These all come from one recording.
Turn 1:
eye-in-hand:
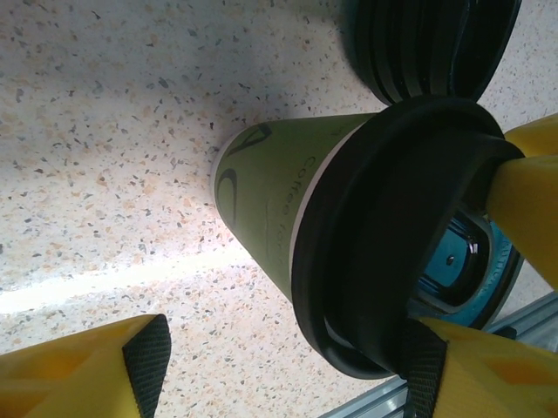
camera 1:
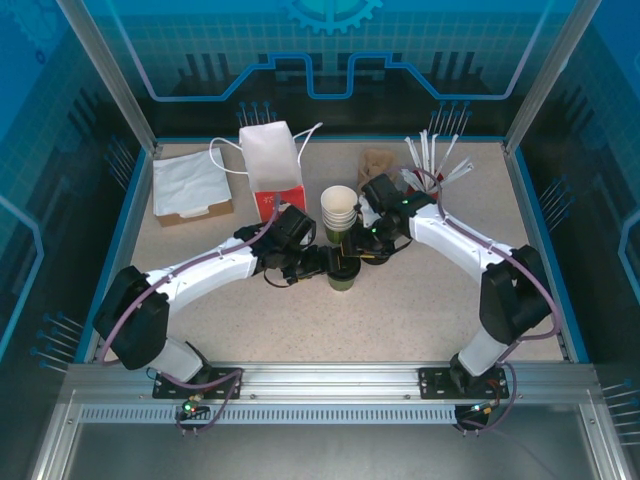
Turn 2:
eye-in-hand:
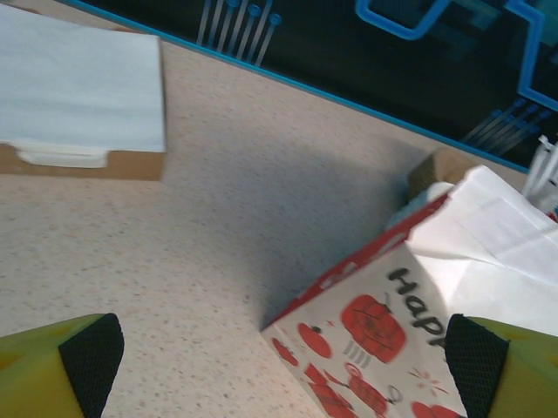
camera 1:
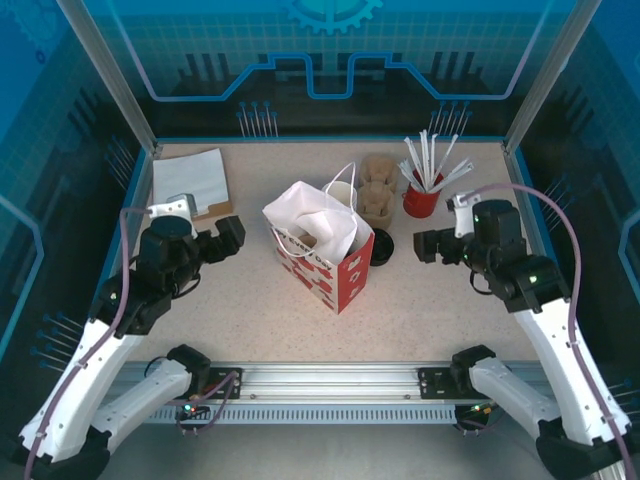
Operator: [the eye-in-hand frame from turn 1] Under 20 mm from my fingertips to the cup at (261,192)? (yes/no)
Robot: No.
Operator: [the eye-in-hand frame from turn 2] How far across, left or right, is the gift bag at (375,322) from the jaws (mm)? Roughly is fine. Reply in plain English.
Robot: The TCP must translate sideways to align with the gift bag at (375,322), by 59 mm to the right.
